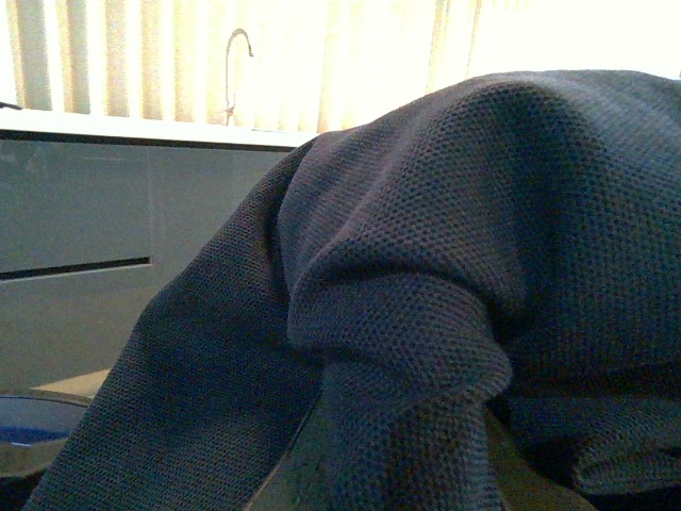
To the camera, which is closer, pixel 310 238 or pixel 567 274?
pixel 567 274

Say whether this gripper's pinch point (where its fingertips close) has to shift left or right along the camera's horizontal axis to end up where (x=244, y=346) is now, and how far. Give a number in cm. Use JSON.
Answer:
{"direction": "left", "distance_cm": 3.1}

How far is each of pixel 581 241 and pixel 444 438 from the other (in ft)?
0.113

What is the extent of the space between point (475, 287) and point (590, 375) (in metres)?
0.030

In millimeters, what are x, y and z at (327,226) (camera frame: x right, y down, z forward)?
(-3, -6, 80)

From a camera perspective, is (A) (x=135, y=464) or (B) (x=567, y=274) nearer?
(B) (x=567, y=274)

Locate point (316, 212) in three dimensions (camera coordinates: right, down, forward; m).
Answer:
(-0.005, -0.010, 0.085)

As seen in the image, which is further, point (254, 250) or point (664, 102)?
point (254, 250)

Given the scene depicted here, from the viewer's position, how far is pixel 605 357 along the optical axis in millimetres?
65

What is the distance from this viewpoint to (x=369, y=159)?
3.03 inches

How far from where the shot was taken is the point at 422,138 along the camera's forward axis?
0.064 metres

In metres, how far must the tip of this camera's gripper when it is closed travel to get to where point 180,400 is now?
0.047

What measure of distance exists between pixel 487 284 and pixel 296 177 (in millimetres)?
49

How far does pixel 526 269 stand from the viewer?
6.6 cm

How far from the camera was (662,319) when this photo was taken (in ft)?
0.204

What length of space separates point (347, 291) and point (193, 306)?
0.052 m

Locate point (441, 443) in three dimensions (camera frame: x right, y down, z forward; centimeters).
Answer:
(1.3, 2.4, 5.6)

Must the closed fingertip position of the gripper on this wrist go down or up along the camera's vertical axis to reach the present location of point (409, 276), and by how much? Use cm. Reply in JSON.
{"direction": "up", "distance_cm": 2.0}

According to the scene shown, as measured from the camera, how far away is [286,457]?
0.064 meters

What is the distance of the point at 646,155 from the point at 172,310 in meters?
0.099

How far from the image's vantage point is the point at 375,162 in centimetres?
7.5

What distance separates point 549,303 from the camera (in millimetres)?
65

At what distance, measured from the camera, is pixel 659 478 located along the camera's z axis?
0.081m

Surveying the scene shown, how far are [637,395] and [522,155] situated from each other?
4.9 cm

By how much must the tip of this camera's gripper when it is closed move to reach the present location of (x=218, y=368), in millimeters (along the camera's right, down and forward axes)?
(-37, 3, 1)
